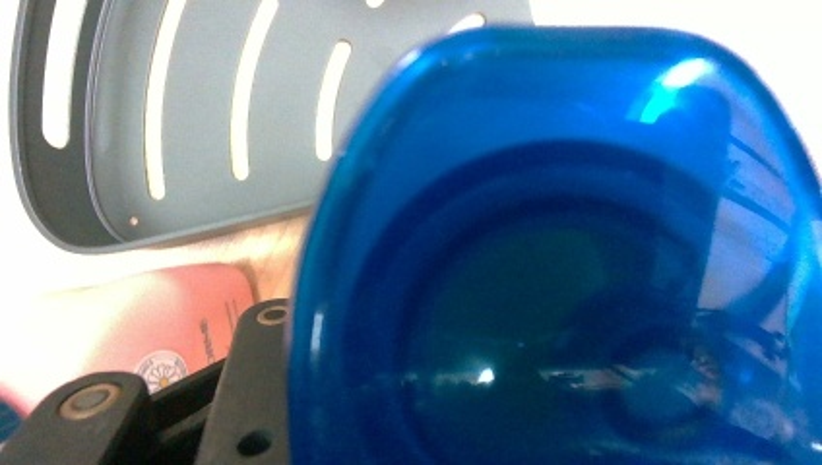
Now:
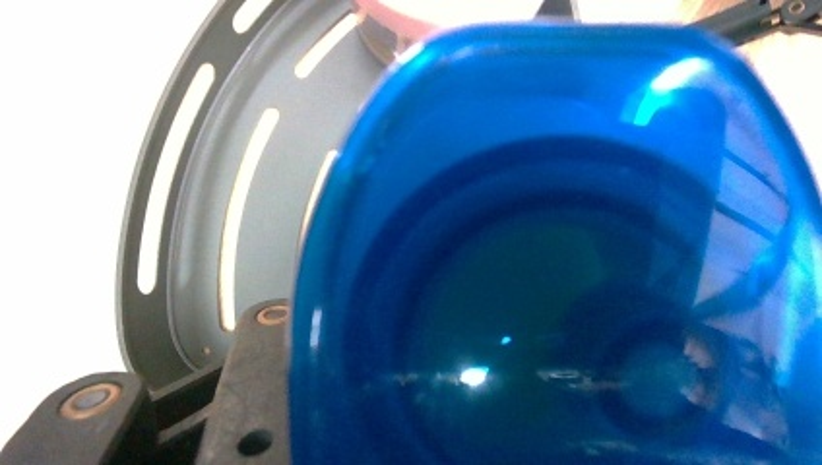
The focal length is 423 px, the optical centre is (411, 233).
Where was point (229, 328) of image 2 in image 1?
[159, 198]
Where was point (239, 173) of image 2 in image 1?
[162, 27]
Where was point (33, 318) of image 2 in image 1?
out of view
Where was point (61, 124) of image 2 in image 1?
out of view
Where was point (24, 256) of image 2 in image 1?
out of view
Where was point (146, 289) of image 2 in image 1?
[55, 146]
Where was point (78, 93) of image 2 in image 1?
out of view
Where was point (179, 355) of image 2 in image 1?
[101, 226]
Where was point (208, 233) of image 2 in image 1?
[130, 94]
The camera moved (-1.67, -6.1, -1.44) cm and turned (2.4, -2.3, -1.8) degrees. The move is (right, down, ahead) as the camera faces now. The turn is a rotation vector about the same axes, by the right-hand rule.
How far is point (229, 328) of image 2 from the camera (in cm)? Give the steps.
Same point in image 1: (159, 198)
Lens distortion: small
With the camera's turn undone = (159, 198) rotated by (-2.4, 2.3, 1.8) degrees = (183, 209)
Shift in y = 209 − 328 = -119 px
Pixels from centre = 209 − 233 = -24 px
Depth = (focal length × move down − pixels from centre × move ahead) ÷ shift = (423 × (-6.1) − (-24) × (-1.44)) ÷ (-119) = (-2580.3 − 34.56) ÷ (-119) = -2614.86 ÷ (-119) = 22.0 cm
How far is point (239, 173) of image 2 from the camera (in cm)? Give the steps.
Same point in image 1: (162, 27)
Lens distortion: small
With the camera's turn undone = (162, 27) rotated by (-2.4, 2.3, 1.8) degrees = (195, 46)
Shift in y = 46 − 173 = -127 px
Pixels from centre = 46 − 233 = -187 px
Depth = (focal length × move down − pixels from centre × move ahead) ÷ shift = (423 × (-6.1) − (-187) × (-1.44)) ÷ (-127) = (-2580.3 − 269.28) ÷ (-127) = -2849.58 ÷ (-127) = 22.4 cm
